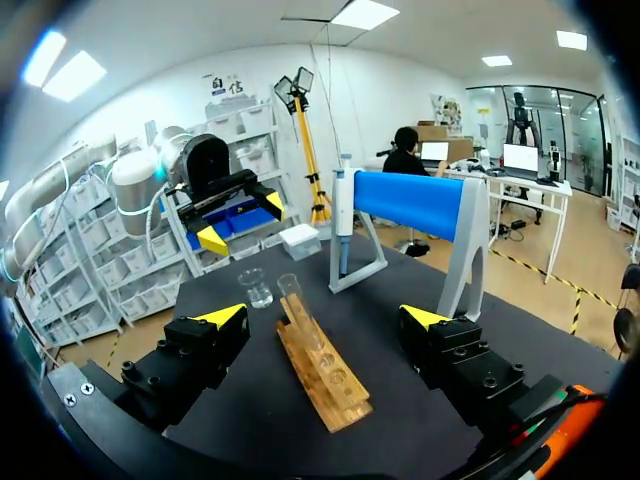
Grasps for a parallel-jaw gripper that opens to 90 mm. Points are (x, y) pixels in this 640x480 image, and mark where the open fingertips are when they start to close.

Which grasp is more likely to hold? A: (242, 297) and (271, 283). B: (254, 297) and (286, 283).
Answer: A

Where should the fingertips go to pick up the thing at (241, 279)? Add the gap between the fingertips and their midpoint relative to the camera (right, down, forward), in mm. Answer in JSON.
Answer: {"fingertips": [[240, 292], [270, 278]], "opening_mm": 84, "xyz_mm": [-169, 128, 486]}

